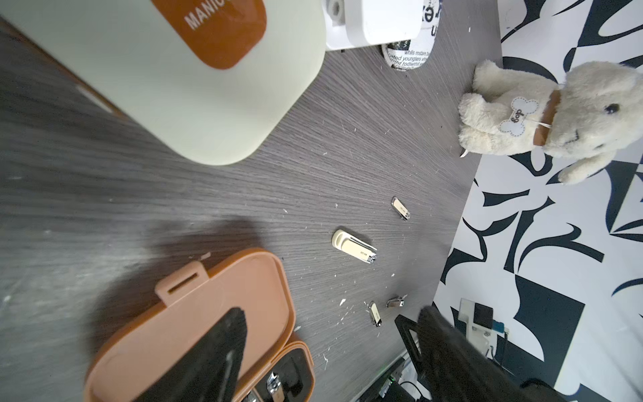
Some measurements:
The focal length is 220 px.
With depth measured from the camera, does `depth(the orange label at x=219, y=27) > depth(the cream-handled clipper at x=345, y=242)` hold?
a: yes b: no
b

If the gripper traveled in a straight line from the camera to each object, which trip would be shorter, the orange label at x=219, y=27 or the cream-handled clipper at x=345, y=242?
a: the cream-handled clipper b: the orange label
b

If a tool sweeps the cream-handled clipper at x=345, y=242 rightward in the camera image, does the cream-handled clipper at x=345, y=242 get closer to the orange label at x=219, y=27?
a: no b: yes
a

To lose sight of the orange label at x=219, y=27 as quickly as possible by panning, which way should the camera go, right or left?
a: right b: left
a

